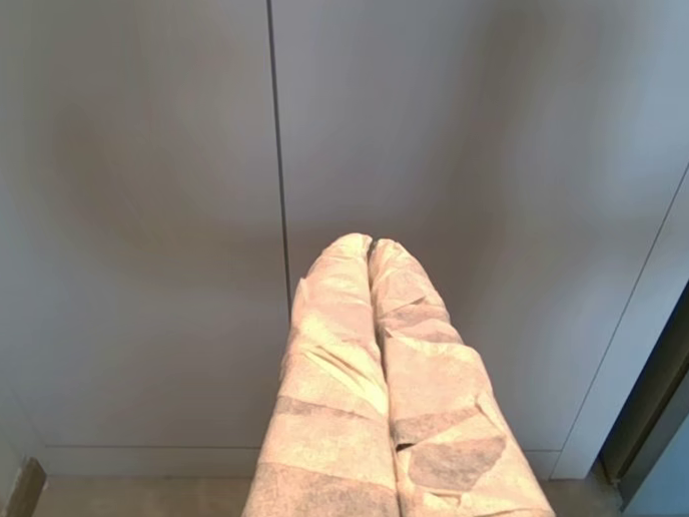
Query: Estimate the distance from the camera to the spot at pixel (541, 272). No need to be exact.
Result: ~875 millimetres
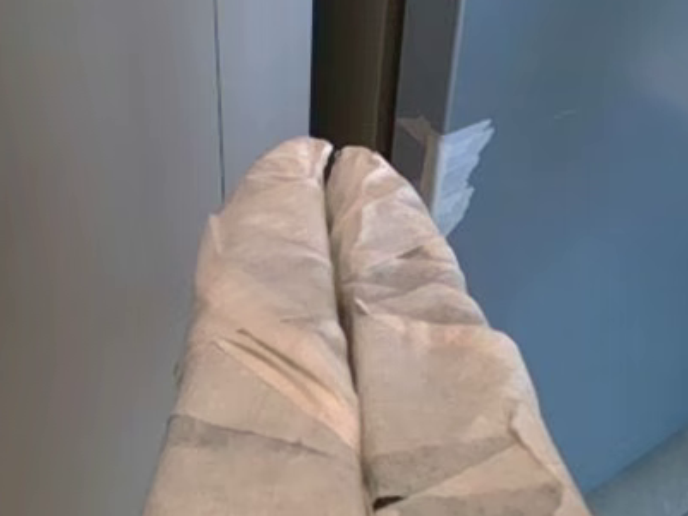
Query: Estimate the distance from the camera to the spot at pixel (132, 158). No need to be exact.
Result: ~649 millimetres
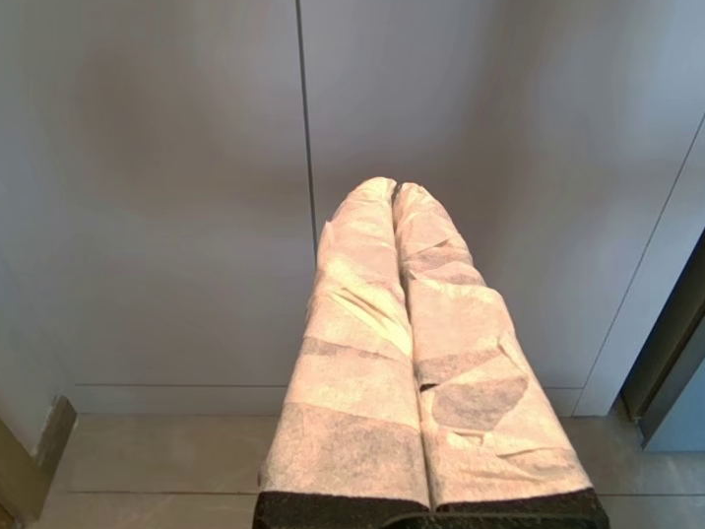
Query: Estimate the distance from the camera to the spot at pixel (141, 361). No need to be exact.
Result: ~1135 millimetres
